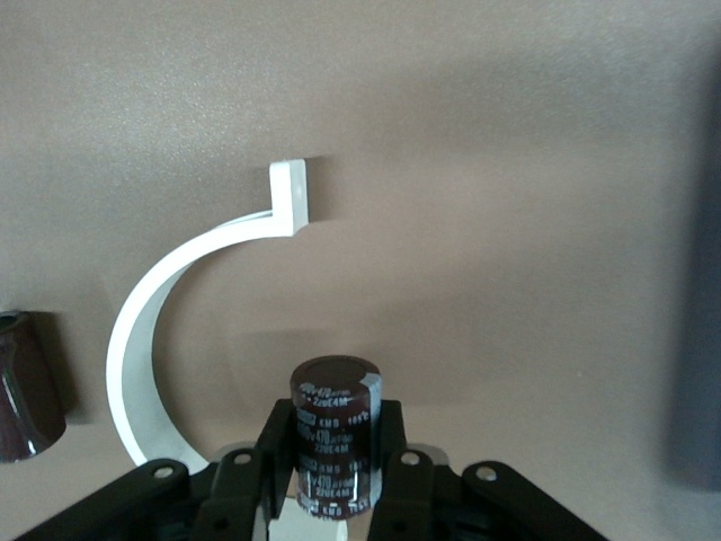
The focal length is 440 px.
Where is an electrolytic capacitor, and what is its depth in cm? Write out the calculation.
Pixel: (334, 433)
Edge pixels: (335, 356), (335, 520)
Apparent size = 520 - 356 = 164 px
Physical size ~ 5.2 cm
Depth = focal length * physical size / apparent size = 440 * 5.2 / 164 = 14.0 cm
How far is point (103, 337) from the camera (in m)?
0.199
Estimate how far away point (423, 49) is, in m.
0.152
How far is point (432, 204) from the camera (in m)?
0.171
